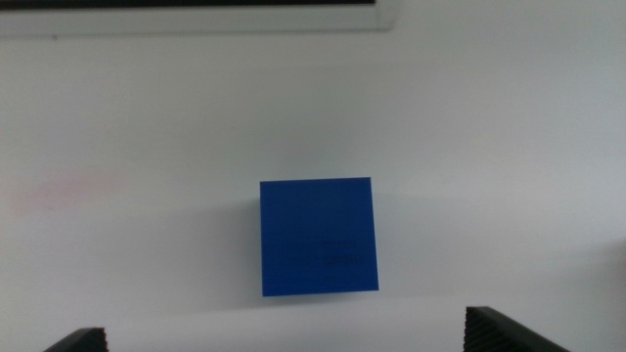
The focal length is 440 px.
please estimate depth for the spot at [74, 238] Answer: The depth is 246mm.
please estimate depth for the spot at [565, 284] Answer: The depth is 236mm.
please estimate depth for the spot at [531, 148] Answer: The depth is 247mm.
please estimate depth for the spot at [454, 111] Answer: The depth is 251mm.
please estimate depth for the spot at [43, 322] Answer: The depth is 242mm.
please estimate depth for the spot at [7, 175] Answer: The depth is 252mm.
